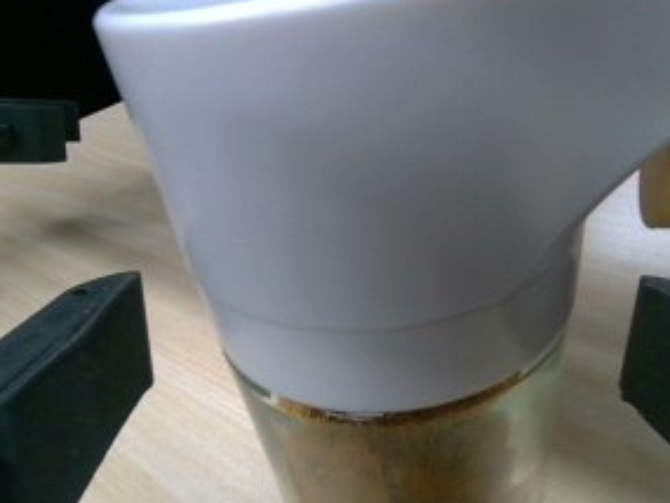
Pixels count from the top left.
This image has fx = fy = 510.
Input: What's the range from the camera to point [153, 247]?
Output: 22.1 centimetres
Input: From where this photo was taken, how far away is point [631, 421]?
Output: 11.5 centimetres
Input: What depth would a depth sensor at the camera report for point [193, 379]?
Output: 14.9 centimetres
Input: How far is point [603, 351] from me, looking through this camera?
Output: 13.3 centimetres
Input: Camera distance of point [621, 271]?
Output: 15.8 centimetres
Input: Seen from the camera, which is farther off, point [5, 299] or point [196, 424]?
Output: point [5, 299]
